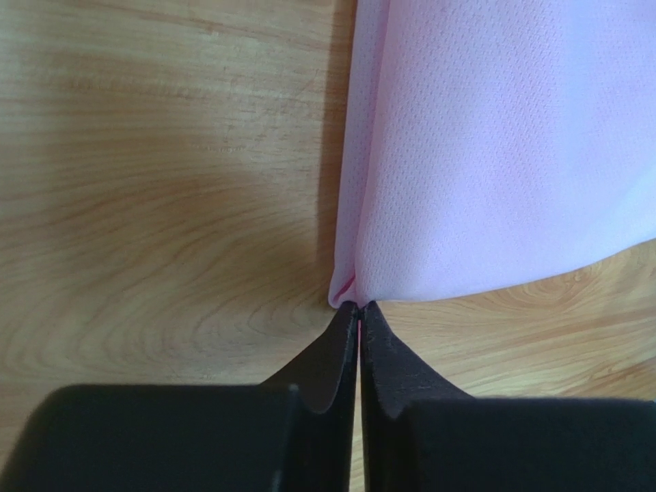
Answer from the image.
Input: Please give distance of the spot at (493,39) from the spot at (340,352). (Unit: cm) No need to be exact. Digits only.
Output: 9
Input: Please give distance of the spot at (322,180) from the spot at (439,206). (Unit: cm) No need to be exact. Digits only.
Output: 4
Input: Please give distance of the spot at (373,282) from the spot at (600,24). (Unit: cm) No need to be exact. Digits only.
Output: 11
Input: I'm checking: the spot at (439,206) further than 7.6 centimeters from the camera? (Y/N)
Output: Y
Input: How far is the spot at (102,161) from me, looking through this camera, in cm? No need to be exact. Digits only.
Output: 10
Input: please estimate depth for the spot at (340,352)
(Unit: cm) No need to be exact. Digits only.
Output: 9
Input: The spot at (493,39) nearer to the lens than the spot at (373,282)? (Y/N)
Output: Y
Input: Please tell me the depth of the spot at (600,24) as seen from the camera. (Unit: cm) No need to be exact. Digits only.
Output: 13
